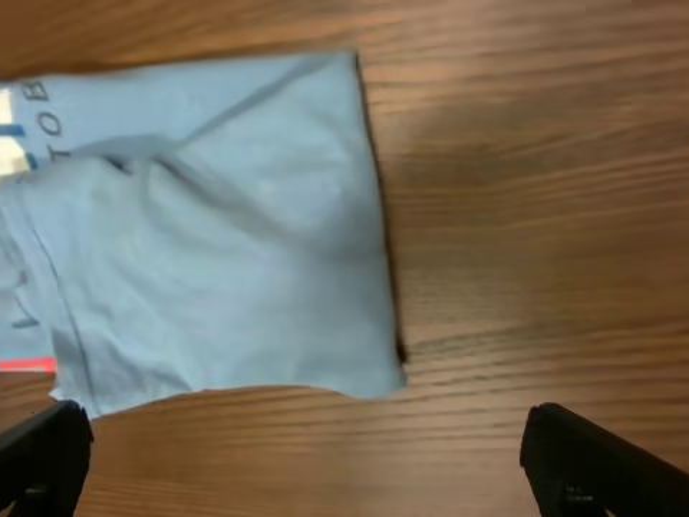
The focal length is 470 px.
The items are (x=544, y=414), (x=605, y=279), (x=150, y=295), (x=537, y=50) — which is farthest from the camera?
(x=150, y=295)

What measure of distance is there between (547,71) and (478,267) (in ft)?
0.310

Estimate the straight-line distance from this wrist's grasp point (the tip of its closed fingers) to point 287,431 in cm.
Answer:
21.5

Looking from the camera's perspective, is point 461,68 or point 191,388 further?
point 191,388

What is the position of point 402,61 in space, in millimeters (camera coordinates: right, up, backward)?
(27, 92, -219)

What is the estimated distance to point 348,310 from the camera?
244mm

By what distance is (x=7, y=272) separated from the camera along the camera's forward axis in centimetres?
29.4

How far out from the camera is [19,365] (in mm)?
306

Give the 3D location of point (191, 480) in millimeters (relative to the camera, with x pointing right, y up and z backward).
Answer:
(-109, -158, -323)

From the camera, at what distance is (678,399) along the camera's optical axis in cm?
24.2

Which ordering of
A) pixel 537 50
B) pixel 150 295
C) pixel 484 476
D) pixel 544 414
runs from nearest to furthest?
pixel 544 414
pixel 537 50
pixel 150 295
pixel 484 476

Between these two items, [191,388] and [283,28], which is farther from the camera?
[191,388]

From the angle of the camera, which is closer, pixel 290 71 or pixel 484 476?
pixel 290 71

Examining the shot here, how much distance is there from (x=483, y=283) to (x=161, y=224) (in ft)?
0.556

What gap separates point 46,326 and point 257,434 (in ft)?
0.504

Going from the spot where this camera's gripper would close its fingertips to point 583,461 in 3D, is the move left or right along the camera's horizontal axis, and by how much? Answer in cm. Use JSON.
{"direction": "right", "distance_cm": 4.7}

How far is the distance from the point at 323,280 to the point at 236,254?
0.047 meters

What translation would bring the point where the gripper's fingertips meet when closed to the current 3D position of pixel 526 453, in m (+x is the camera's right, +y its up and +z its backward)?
(0.045, -0.006, -0.004)

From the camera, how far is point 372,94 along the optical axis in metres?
0.226

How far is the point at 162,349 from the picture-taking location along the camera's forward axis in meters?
0.261

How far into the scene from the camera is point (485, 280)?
24.2 centimetres

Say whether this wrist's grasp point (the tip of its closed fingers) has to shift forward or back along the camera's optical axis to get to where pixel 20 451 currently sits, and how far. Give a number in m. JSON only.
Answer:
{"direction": "back", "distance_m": 0.026}

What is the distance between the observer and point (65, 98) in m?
0.243

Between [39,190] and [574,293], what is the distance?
11.75 inches

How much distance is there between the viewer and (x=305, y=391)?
28.2 cm

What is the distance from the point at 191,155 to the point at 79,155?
2.97 inches

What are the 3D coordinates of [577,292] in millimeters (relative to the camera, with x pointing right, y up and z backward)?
(113, -16, -235)
